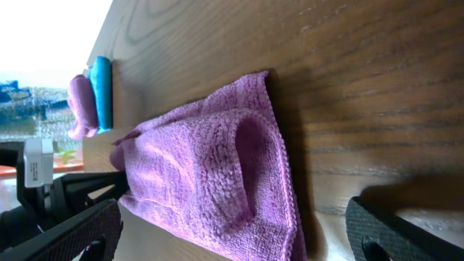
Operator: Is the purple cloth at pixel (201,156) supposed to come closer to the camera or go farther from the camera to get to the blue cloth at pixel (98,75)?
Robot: farther
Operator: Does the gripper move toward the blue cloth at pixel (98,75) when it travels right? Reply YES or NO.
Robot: NO
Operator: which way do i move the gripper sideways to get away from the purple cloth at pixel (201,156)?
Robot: right
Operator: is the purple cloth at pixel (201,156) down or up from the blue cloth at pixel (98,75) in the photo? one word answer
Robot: down
